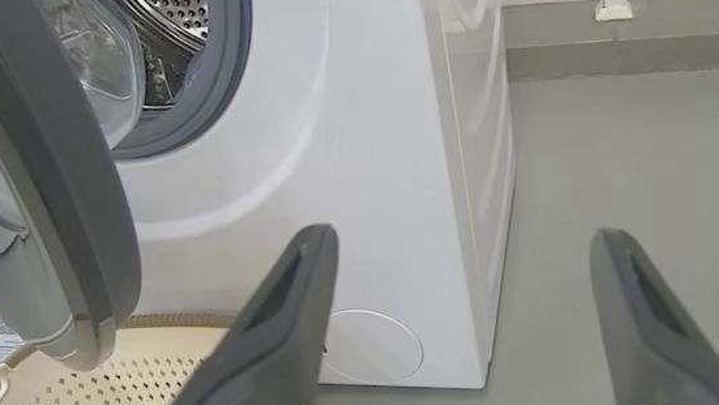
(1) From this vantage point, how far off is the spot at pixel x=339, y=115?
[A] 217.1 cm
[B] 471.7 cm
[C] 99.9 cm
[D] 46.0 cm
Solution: [D]
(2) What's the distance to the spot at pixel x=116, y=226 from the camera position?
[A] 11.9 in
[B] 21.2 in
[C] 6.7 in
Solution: [A]
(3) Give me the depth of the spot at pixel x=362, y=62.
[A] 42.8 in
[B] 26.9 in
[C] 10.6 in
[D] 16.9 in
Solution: [D]
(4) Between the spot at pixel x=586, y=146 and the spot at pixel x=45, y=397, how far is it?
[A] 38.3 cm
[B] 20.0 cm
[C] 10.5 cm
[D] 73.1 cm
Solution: [D]
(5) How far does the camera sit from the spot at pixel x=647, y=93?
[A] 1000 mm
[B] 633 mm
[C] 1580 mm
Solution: [A]
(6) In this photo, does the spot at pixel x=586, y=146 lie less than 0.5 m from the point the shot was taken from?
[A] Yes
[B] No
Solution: [B]
